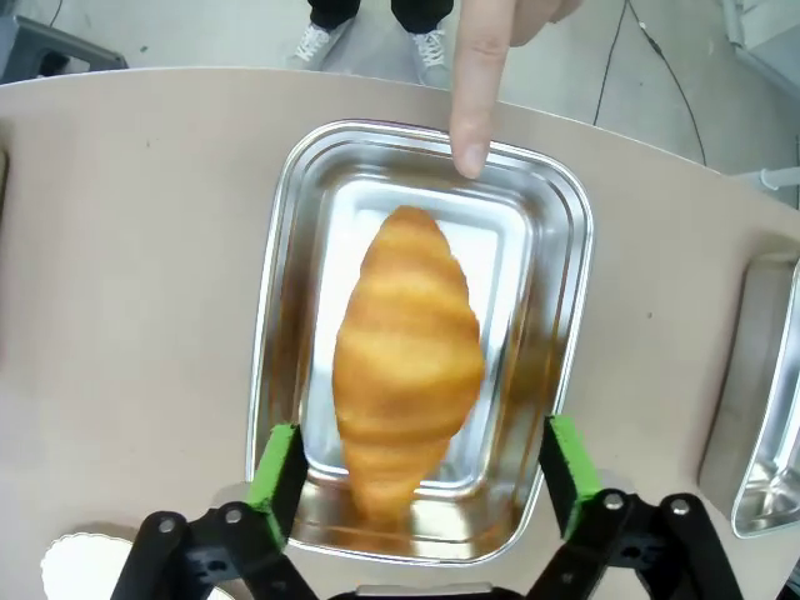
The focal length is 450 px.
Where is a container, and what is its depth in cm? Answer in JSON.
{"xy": [285, 239], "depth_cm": 17.2}
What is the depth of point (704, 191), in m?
0.220
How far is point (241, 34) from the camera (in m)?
1.044
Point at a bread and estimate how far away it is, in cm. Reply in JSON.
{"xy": [406, 356], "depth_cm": 17.2}
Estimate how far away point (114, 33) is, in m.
1.026
